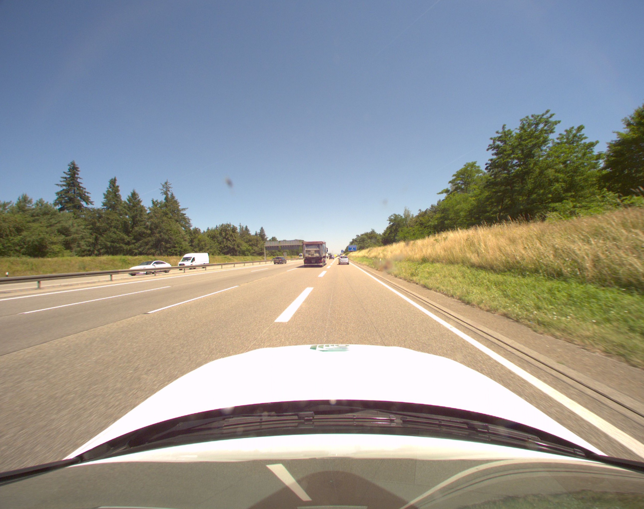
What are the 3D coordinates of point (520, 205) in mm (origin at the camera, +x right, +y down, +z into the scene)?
(20579, -4978, 25553)

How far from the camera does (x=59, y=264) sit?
111ft

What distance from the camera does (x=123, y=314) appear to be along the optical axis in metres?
6.57

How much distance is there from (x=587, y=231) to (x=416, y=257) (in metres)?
11.8

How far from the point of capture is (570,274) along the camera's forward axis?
609 centimetres

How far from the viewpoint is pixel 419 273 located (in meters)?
13.8

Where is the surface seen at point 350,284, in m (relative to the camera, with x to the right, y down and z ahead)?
(1.23, 1.62, 12.57)

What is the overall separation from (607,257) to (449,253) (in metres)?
7.96

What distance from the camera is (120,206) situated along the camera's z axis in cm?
6691

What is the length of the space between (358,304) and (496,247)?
6761 mm

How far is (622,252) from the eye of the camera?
5.45 meters

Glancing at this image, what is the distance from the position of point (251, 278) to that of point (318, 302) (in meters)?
10.0

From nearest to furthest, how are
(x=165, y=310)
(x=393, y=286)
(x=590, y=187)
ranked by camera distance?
(x=165, y=310) < (x=393, y=286) < (x=590, y=187)

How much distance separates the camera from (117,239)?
207 ft

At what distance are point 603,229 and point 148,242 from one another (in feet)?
270

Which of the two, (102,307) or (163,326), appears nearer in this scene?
(163,326)

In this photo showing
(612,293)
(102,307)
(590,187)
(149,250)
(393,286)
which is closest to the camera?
(612,293)

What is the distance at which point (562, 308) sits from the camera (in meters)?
5.03

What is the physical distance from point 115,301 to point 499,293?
41.3 feet

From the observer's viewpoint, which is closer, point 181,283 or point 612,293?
point 612,293

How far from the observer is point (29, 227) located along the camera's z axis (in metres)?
42.8

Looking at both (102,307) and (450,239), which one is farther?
(450,239)

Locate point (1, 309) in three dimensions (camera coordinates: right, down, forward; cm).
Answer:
(-1015, 174, 753)
